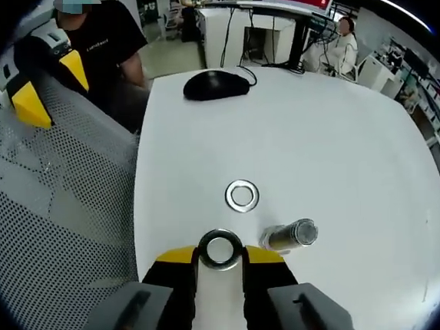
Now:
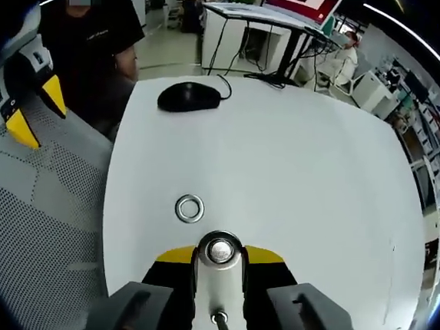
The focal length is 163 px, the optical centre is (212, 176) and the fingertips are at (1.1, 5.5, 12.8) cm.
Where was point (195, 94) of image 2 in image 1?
[221, 81]
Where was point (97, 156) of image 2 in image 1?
[121, 153]
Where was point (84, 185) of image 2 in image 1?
[106, 186]
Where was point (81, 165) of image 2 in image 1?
[102, 162]
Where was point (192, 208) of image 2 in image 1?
[245, 195]
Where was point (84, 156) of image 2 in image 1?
[105, 152]
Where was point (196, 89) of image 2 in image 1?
[221, 76]
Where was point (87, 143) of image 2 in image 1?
[110, 137]
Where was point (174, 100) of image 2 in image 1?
[201, 88]
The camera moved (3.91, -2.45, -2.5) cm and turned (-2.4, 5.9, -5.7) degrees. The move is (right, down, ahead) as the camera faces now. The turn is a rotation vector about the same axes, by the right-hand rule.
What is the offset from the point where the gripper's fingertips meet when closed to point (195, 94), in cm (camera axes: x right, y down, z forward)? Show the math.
Match in image 1: (221, 81)
Lens distortion: too large to triangulate
Depth ≈ 25.4 cm
Right of the camera ≈ -3.0 cm
Down from the camera ≈ -14.0 cm
From the fingertips = (right, down, depth) - fingertips = (-3.0, -14.0, 25.4) - (1.1, 5.5, 12.8) = (-4.1, -19.5, 12.6) cm
Between the fingers? no
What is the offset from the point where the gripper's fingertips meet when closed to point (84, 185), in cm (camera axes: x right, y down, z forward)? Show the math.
Match in image 1: (106, 186)
Lens distortion: too large to triangulate
Depth ≈ 18.1 cm
Right of the camera ≈ -18.7 cm
Down from the camera ≈ 1.3 cm
From the fingertips = (right, down, depth) - fingertips = (-18.7, 1.3, 18.1) - (1.1, 5.5, 12.8) = (-19.8, -4.2, 5.3) cm
Between the fingers? no
